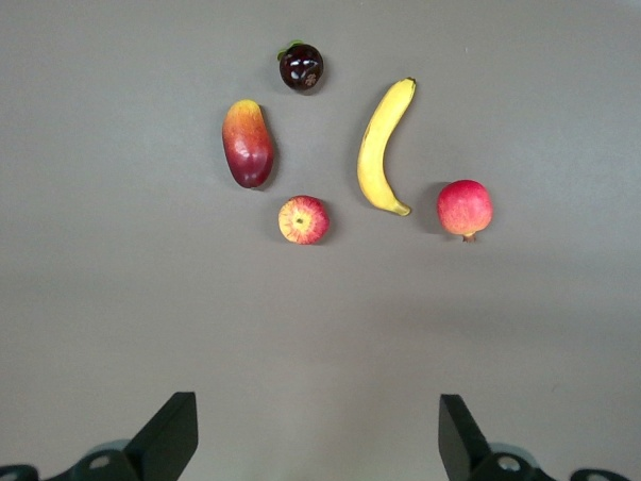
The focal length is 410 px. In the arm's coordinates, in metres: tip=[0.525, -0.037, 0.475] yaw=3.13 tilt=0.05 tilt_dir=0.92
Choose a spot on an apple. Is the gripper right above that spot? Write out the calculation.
Apple: pixel (303, 217)
Where the gripper would land: (347, 259)
Error right in the picture ≈ -0.059 m
Error up in the picture ≈ 0.067 m
Picture right, in the arm's axes = (cos(yaw), sin(yaw)) = (cos(3.13), sin(3.13)) = (-1.000, 0.012)
Picture up, in the arm's axes = (-sin(yaw), cos(yaw)) = (-0.012, -1.000)
Move = error right × picture right + error up × picture up = -0.059 × (-1.000, 0.012) + 0.067 × (-0.012, -1.000) = (0.058, -0.068) m
New position = tip + move = (0.525, -0.037) + (0.058, -0.068) = (0.583, -0.105) m
Length of the move = √(0.058² + (-0.068)²) = 0.089 m
Lined up (within 0.02 m)? 0.089 ≥ 0.02, so no
